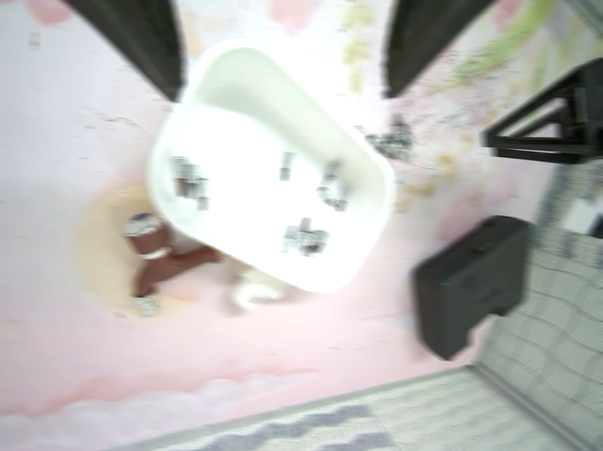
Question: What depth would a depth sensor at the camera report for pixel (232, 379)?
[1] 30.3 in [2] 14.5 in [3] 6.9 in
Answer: 2

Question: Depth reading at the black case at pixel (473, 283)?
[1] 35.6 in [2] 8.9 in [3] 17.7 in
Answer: 3

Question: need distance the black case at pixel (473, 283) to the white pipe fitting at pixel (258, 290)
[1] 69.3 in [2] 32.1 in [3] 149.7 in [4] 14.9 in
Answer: 4

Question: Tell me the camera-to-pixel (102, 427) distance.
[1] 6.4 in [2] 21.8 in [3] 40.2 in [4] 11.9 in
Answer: 4

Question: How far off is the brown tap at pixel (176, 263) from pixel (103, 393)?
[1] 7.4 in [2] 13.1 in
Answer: 1

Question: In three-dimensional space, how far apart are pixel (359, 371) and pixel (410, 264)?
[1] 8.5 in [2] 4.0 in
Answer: 1

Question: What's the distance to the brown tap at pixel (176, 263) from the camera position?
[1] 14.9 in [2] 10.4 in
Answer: 2

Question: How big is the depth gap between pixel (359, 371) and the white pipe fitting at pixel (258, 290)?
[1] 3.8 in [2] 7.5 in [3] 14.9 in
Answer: 2

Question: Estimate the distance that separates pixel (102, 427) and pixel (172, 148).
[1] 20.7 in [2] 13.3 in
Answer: 2

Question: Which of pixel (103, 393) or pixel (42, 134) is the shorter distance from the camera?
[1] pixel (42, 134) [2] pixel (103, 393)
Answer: 1

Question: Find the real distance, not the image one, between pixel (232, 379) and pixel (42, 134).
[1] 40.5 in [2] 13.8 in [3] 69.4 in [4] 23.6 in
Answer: 2

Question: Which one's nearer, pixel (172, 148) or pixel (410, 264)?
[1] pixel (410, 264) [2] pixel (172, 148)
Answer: 2

